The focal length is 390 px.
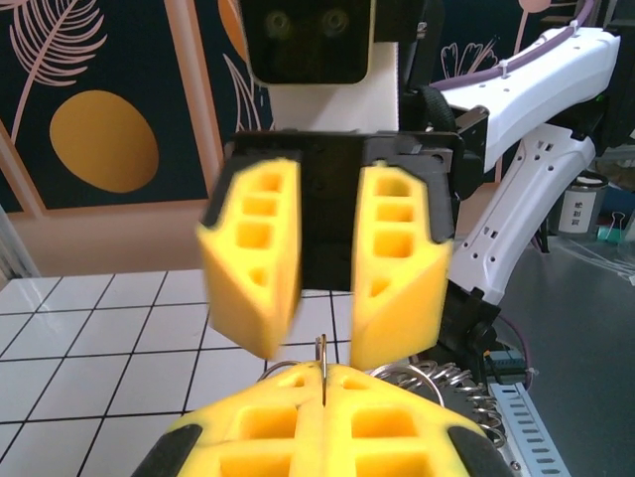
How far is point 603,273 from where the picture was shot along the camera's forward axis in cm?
66.4

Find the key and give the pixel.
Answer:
(322, 354)

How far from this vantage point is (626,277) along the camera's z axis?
64.5cm

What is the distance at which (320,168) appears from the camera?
15.0cm

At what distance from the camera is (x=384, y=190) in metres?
0.127

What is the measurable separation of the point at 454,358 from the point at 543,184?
0.704 ft

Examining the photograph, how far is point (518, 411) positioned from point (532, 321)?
0.539 ft

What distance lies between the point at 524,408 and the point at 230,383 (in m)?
0.371

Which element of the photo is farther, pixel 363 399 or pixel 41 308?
pixel 41 308

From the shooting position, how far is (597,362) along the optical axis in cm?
51.9

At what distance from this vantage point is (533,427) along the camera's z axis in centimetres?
45.0

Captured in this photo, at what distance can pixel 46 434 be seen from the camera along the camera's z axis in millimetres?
473

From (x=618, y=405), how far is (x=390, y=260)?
0.540 m

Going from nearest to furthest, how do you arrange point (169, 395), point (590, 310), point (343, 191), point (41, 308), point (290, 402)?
point (290, 402)
point (343, 191)
point (169, 395)
point (590, 310)
point (41, 308)

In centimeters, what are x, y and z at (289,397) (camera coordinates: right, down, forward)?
(-0.5, 2.9, 7.4)

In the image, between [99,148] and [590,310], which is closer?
[590,310]

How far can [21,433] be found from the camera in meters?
0.477

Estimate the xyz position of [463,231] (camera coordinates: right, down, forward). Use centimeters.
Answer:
(29.4, -1.9, 77.6)
